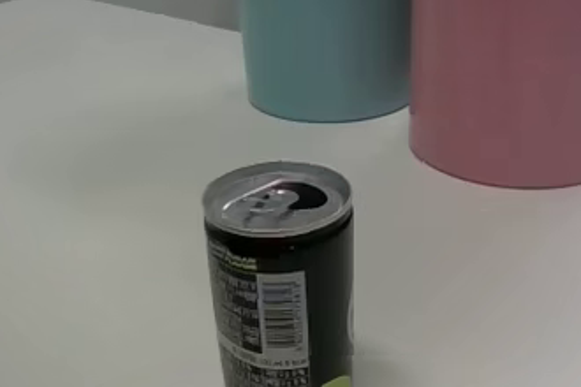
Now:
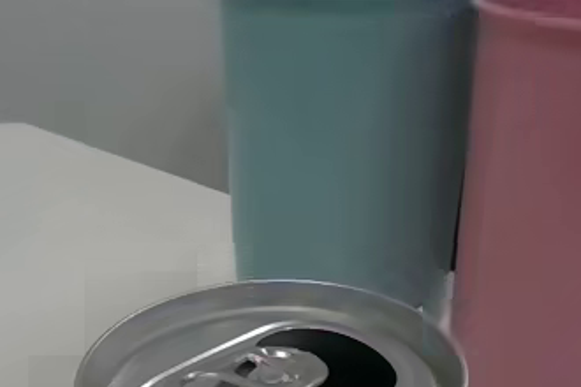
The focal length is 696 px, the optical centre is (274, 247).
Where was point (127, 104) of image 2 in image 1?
out of view
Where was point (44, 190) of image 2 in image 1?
[84, 35]
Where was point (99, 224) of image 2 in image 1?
[133, 54]
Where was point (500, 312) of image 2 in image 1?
[438, 43]
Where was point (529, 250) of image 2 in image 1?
out of view
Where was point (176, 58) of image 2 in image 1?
out of view
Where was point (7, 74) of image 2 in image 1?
out of view
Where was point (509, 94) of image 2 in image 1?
out of view
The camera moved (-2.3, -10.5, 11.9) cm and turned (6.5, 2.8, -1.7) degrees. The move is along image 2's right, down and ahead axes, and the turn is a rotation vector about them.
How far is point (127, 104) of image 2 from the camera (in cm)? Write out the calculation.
Match in image 1: out of view, so can't triangulate
Depth ~ 169.5 cm
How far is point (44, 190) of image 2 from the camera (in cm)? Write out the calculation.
Match in image 1: (84, 35)
Lens distortion: small
Without the rotation = (84, 35) rotated by (-6.5, -2.8, 1.7) degrees = (58, 110)
Disparity in y = 110 - 190 = -80 px
Pixels from centre = 110 - 247 = -137 px
Depth = (focal length * move down - pixels from centre * move ahead) / disparity = (696 * (-10.5) - (-137) * 11.9) / (-80) = (-7308 - (-1630.3)) / (-80) = -5677.7 / (-80) = 71.0 cm
